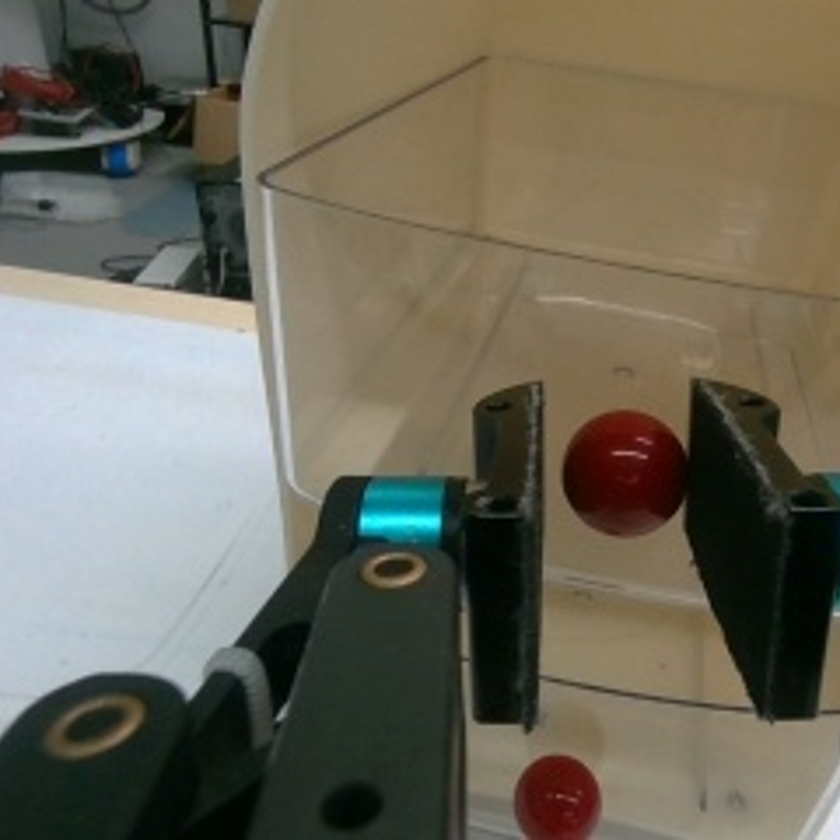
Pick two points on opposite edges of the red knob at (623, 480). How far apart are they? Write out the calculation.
True span ≈ 1.9 cm
Edges: (623, 411), (623, 537)
Apparent span = 537 - 411 = 126 px
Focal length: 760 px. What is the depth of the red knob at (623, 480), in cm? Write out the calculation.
Depth = focal length * true span / apparent span = 760 * 1.9 / 126 = 11.5 cm
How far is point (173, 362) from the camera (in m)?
0.37
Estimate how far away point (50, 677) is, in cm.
21.6
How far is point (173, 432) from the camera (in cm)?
32.0
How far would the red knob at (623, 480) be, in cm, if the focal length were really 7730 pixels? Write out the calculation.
Depth = focal length * true span / apparent span = 7730 * 1.9 / 126 = 116.6 cm
